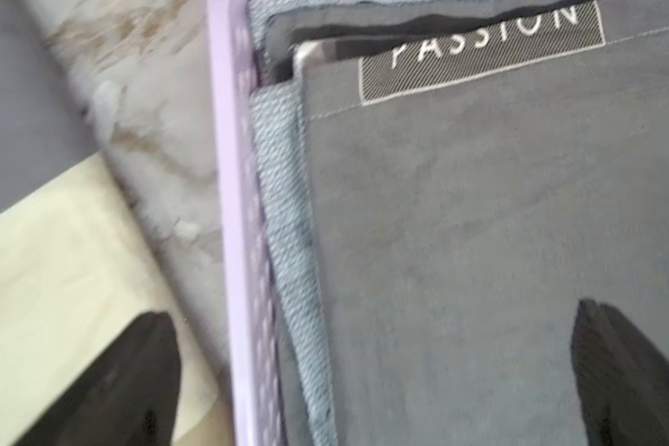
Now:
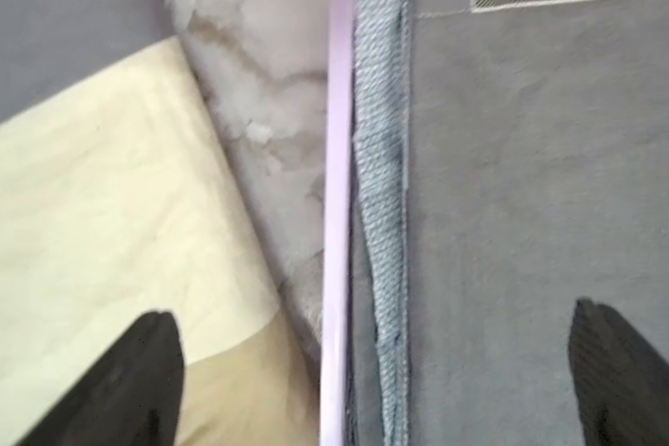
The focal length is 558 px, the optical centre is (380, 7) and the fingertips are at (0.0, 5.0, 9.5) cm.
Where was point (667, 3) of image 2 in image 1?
[541, 74]
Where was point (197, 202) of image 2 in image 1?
[128, 307]
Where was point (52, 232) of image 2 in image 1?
out of view
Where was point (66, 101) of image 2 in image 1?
out of view
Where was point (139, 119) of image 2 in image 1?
[66, 237]
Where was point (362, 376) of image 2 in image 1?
out of view
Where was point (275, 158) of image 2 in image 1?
[205, 253]
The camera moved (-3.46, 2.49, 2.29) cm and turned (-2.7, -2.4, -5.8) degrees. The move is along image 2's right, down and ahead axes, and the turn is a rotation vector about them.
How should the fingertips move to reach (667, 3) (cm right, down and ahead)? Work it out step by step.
Match in image 1: (541, 74)
Lens distortion: small
With the camera's turn undone = (541, 74) rotated by (2.7, 2.4, 5.8) degrees = (559, 65)
Shift in x = 559 - 667 = -108 px
Pixels from centre = 559 - 380 = 179 px
Depth = (focal length × move right - pixels from centre × move ahead) / shift = (558 × (-3.46) - 179 × 2.29) / (-108) = (-1930.68 - 409.91) / (-108) = -2340.59 / (-108) = 21.7 cm
Right of the camera = (x - centre x) × depth / focal length = (667 - 380) × 21.7 / 558 = 11.2 cm
Down from the camera = (y - centre y) × depth / focal length = (3 - 7) × 21.7 / 558 = -0.2 cm
Offset = (right, down, depth) - fingertips = (11.2, -0.2, 21.7) - (0.0, 5.0, 9.5) = (11.2, -5.2, 12.2) cm
Between the fingers? no
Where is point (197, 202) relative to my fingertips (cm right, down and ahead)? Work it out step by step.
Match in image 1: (128, 307)
Lens distortion: small
With the camera's turn undone = (128, 307) rotated by (2.7, 2.4, 5.8) degrees = (135, 244)
Shift in x = 135 - 197 = -62 px
Pixels from centre = 135 - 380 = -245 px
Depth = (focal length × move right - pixels from centre × move ahead) / shift = (558 × (-3.46) - (-245) × 2.29) / (-62) = (-1930.68 - (-561.05)) / (-62) = -1369.63 / (-62) = 22.1 cm
Right of the camera ≈ -7.2 cm
Down from the camera ≈ 7.2 cm
Offset = (right, down, depth) - fingertips = (-7.2, 7.2, 22.1) - (0.0, 5.0, 9.5) = (-7.2, 2.2, 12.6) cm
Between the fingers? no
